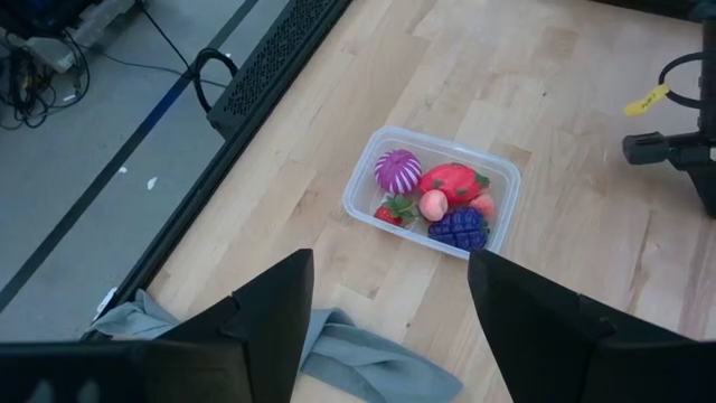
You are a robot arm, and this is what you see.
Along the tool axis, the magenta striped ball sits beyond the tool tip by 306 mm.
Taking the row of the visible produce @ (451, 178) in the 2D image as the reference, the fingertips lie below it.
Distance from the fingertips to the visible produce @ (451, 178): 304 mm.
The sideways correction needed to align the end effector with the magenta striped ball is 32 mm to the right.
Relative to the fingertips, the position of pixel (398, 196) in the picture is higher.
